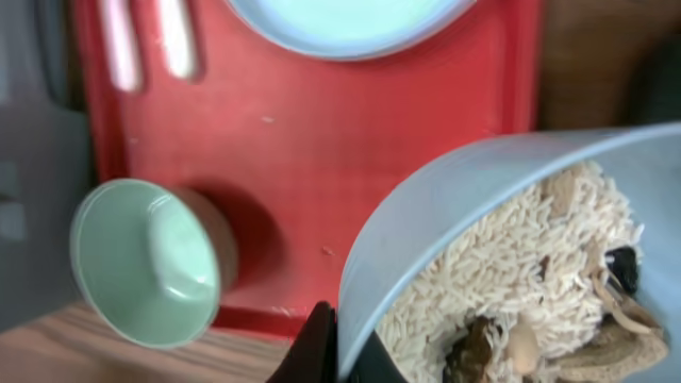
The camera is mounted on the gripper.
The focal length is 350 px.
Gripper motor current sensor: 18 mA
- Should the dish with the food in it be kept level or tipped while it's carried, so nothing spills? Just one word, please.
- Level
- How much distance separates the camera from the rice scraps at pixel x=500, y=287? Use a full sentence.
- Along the camera's viewing axis, the rice scraps at pixel x=500, y=287 is 119mm out.
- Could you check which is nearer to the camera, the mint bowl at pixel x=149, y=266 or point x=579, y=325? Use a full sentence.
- Of the mint bowl at pixel x=149, y=266 and point x=579, y=325, the lower depth value goes to point x=579, y=325.
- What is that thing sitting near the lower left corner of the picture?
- A pale green cup or bowl
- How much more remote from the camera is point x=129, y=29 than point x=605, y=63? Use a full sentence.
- The range offset of point x=129, y=29 beyond point x=605, y=63 is 66mm.
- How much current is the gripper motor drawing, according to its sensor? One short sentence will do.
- The gripper motor is drawing 18 mA.
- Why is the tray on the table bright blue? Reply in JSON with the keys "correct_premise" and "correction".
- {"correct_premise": false, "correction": "The tray is red, not blue."}
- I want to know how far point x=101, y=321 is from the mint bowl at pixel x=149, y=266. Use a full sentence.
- The 3D distance between point x=101, y=321 and the mint bowl at pixel x=149, y=266 comes to 100mm.
